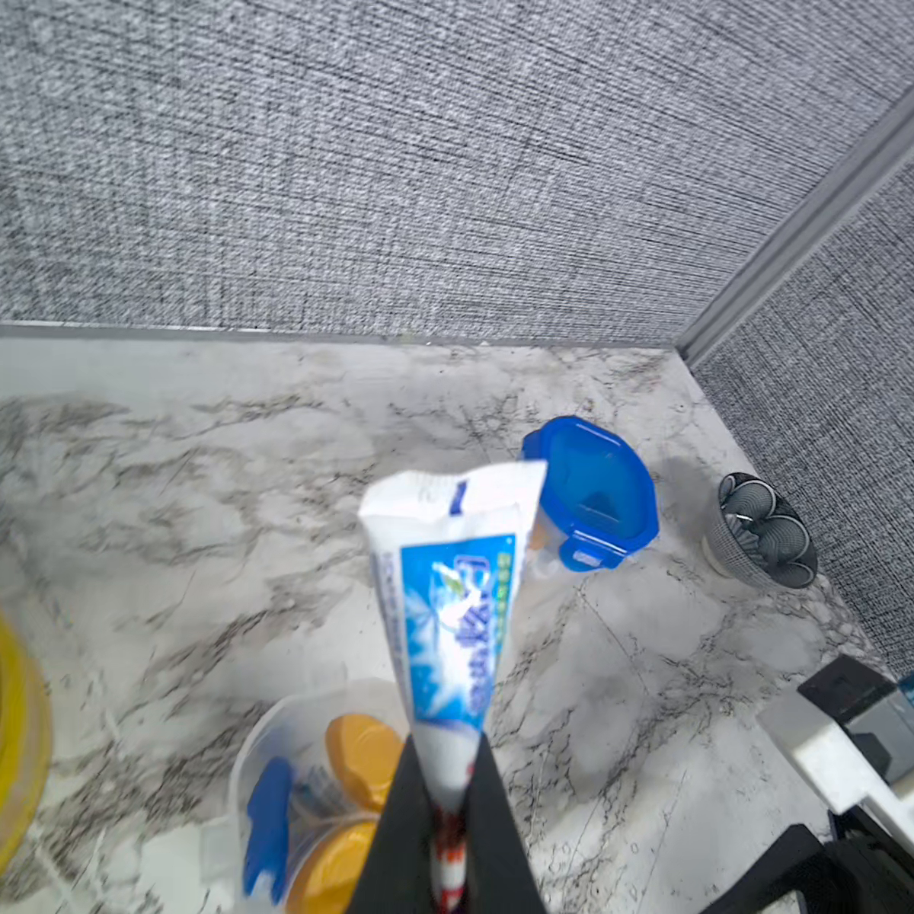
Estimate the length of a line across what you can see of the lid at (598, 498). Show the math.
Actual size: about 8.2 cm
Edges: (566, 415), (621, 558)
Apparent size = sqrt((621 - 566)^2 + (558 - 415)^2) = 153 px
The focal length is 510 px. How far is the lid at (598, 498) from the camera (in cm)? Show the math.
Depth = focal length * actual size / apparent size = 510 * 8.2 / 153 = 27.3 cm
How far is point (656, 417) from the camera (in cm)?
60.2
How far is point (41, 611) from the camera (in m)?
0.274
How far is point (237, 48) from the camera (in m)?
0.304
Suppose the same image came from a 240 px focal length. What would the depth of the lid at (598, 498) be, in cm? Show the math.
Depth = focal length * actual size / apparent size = 240 * 8.2 / 153 = 12.9 cm
